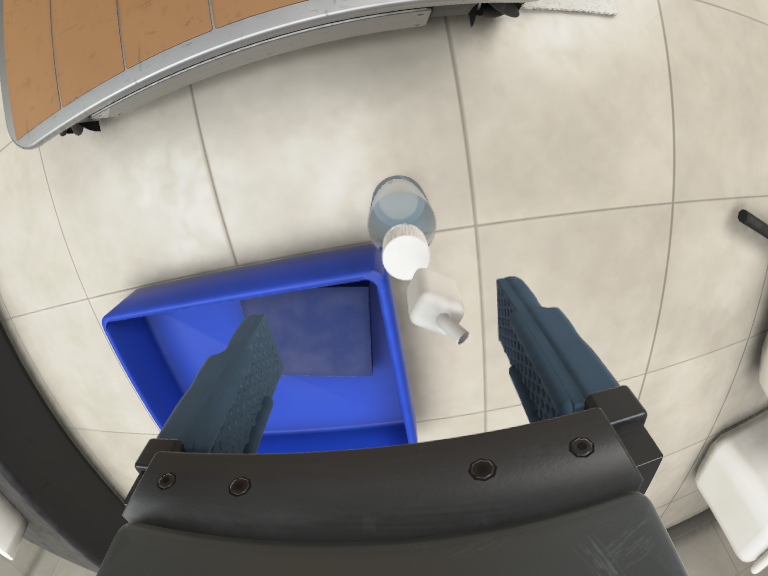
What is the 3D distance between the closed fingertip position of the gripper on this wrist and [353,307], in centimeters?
28.8

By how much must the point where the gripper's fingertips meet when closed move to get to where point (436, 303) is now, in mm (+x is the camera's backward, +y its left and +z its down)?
(-30, -26, -8)

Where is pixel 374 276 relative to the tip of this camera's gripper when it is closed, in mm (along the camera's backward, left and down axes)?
(-208, 9, -27)

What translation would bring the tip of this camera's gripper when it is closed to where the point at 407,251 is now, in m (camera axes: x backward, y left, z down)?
(-0.092, -0.016, -0.040)

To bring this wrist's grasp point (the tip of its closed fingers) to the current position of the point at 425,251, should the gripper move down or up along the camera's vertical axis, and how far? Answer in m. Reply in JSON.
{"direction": "up", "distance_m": 0.040}

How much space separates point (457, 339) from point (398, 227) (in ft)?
0.364

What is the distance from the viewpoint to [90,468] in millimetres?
661

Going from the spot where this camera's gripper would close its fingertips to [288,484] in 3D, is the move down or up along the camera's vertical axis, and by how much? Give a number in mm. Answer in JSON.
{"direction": "down", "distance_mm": 19}

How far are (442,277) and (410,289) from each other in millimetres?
20

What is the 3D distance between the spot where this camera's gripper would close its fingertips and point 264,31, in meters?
0.237

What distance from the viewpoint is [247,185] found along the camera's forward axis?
411 millimetres

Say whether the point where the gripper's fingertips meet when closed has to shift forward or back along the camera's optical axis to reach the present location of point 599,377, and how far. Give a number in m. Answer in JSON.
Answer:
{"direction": "back", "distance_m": 0.072}

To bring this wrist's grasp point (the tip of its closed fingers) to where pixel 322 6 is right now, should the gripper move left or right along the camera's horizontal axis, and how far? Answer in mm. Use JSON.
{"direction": "left", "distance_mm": 44}

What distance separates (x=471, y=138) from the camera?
38.7 centimetres

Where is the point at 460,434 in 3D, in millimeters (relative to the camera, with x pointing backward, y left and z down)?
(-576, -126, 241)

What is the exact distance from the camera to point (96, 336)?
509mm

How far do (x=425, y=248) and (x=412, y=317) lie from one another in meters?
0.070

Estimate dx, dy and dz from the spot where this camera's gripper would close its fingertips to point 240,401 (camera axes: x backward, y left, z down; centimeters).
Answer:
(3.7, 4.8, 2.2)

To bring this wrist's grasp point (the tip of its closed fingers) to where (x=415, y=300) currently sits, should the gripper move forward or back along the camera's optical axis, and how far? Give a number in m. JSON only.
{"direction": "forward", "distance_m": 0.036}

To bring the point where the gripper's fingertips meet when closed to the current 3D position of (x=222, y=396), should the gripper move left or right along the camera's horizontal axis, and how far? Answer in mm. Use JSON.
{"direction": "left", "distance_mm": 48}
